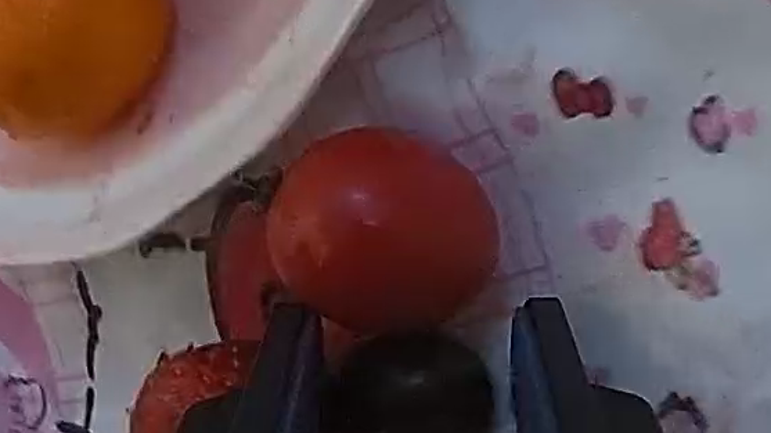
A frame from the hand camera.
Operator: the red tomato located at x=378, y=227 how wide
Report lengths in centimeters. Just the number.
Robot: 3.2
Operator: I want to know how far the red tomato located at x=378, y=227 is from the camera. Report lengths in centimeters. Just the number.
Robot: 11.2
